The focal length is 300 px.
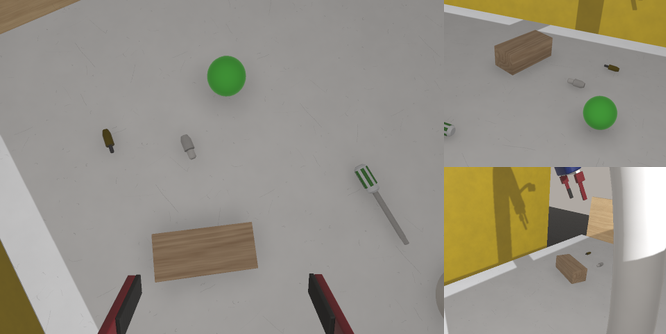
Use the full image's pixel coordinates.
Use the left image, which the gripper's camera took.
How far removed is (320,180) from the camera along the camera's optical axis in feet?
1.484

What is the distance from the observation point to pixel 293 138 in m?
0.463

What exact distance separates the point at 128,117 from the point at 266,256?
0.922 ft

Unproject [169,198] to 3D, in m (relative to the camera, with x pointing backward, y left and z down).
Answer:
(-0.428, 0.074, 0.044)

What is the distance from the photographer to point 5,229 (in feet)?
1.318

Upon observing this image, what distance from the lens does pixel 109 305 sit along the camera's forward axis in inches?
15.49

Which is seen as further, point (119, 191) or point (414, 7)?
point (414, 7)

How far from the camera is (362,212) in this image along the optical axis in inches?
17.61

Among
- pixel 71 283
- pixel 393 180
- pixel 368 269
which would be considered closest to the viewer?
pixel 71 283

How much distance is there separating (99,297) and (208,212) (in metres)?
0.178

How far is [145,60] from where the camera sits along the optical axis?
0.469 m

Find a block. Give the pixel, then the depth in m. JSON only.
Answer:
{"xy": [203, 251], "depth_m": 0.371}

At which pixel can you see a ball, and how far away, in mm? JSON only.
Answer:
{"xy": [226, 76], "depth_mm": 416}

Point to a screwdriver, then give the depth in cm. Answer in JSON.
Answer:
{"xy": [374, 189], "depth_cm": 43.8}

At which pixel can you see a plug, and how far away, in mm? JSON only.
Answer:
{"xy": [188, 146], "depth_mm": 430}

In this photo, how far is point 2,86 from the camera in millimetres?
441

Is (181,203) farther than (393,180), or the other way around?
(393,180)

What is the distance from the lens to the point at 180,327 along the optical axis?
39.5 centimetres

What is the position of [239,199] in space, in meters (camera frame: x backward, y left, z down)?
(-0.436, -0.025, 0.046)

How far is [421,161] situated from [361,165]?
4.28 inches

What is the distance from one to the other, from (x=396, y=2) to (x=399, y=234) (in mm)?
397
